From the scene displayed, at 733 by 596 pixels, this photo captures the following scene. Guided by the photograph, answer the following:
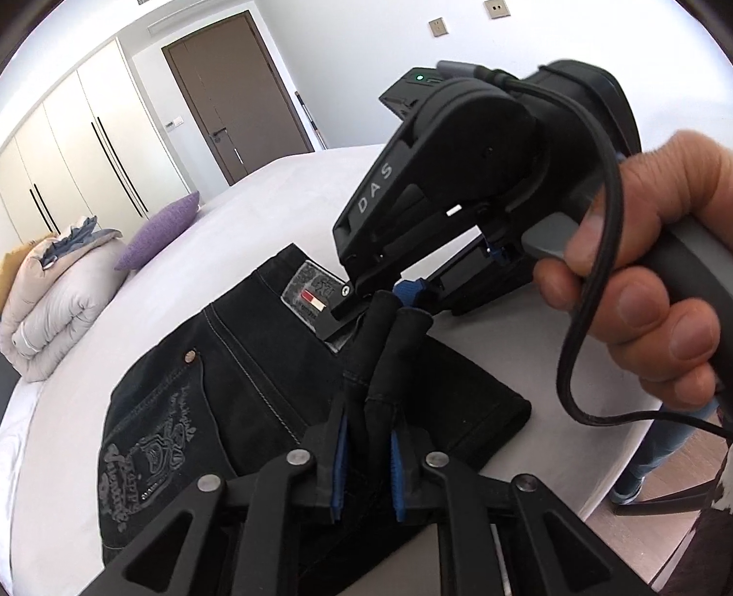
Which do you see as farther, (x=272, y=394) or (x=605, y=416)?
(x=272, y=394)

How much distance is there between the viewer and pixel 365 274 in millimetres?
137

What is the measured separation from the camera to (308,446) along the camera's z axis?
8.3 cm

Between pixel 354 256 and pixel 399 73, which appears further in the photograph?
pixel 399 73

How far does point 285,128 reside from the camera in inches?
101.29

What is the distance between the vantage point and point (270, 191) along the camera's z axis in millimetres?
720

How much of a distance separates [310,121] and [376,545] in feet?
10.510

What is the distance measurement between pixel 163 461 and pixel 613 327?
0.253 m

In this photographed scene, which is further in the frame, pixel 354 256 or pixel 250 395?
pixel 250 395

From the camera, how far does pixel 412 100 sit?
0.423 feet

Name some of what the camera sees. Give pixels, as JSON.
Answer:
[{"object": "pants", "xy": [252, 377]}]

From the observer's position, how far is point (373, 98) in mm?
1664

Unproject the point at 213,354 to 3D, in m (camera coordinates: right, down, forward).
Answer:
(-0.115, 0.041, 0.202)

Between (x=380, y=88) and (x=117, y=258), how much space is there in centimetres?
169.5

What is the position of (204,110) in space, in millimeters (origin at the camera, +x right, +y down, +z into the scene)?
(-1507, -1817, 2124)

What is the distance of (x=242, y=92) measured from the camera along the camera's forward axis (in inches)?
87.39

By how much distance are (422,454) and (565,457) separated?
0.276 ft

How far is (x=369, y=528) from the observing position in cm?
10.1
